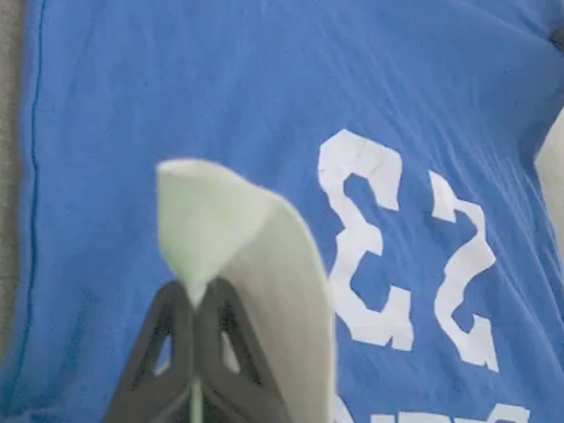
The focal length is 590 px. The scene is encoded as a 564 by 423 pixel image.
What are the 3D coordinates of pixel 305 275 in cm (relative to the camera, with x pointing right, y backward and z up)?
(0.3, -9.2, -1.0)

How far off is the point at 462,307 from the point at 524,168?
16.2 cm

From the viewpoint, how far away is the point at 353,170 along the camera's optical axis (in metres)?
0.246

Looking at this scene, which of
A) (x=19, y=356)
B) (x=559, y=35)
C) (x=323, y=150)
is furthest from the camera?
(x=559, y=35)

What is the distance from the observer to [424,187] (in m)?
0.283

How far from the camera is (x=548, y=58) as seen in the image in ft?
1.319

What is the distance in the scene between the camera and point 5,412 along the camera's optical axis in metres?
0.115

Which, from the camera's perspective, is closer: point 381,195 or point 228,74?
point 228,74

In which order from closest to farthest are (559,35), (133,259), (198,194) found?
(198,194) → (133,259) → (559,35)

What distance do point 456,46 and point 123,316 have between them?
0.288 m

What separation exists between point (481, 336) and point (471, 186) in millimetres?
85

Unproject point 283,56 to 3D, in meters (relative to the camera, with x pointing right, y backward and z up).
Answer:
(0.000, -0.239, 0.061)

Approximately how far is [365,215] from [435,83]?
140 millimetres

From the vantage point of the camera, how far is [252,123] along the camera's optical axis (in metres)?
0.209

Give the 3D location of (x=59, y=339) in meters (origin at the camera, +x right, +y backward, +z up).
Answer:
(-0.051, -0.127, -0.029)

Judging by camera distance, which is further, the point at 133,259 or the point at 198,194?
the point at 133,259

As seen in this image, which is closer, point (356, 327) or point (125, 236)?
point (125, 236)

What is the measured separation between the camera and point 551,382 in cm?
31.3

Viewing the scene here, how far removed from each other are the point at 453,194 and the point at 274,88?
0.122 m

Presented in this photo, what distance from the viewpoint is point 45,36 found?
0.501ft

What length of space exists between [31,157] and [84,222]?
0.069 feet

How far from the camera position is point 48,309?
5.02 inches

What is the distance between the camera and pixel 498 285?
30.3 cm
